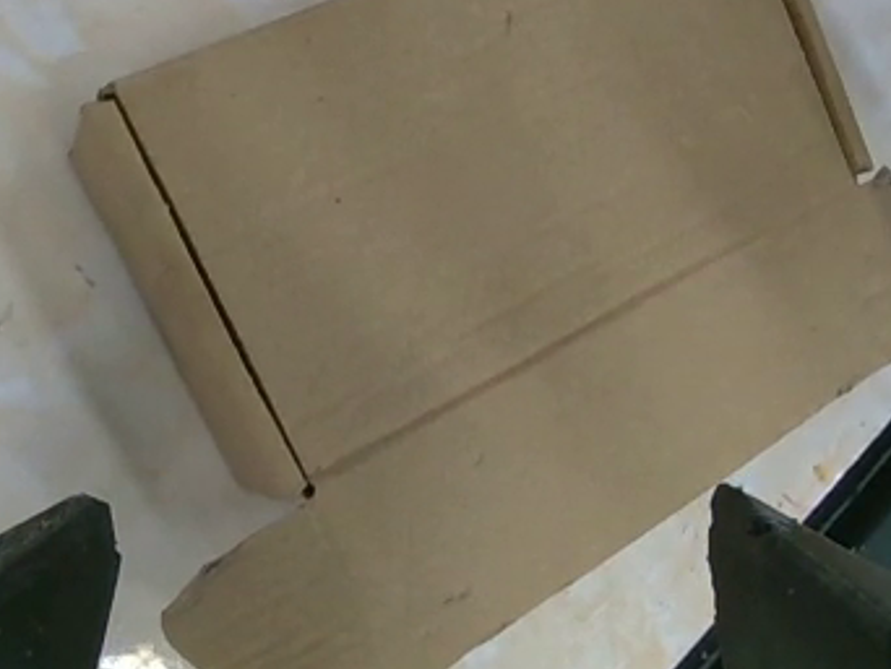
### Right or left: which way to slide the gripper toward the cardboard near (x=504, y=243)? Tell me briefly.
To reach the cardboard near (x=504, y=243), the hand has to go right.

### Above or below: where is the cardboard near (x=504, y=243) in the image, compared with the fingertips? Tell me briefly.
The cardboard near (x=504, y=243) appears above the fingertips in the image.

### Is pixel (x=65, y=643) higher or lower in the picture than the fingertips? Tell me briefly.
Pixel (x=65, y=643) is lower in the picture.

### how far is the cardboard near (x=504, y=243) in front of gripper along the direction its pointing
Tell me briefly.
To be level with the cardboard near (x=504, y=243), the gripper must still advance 9.2 cm.

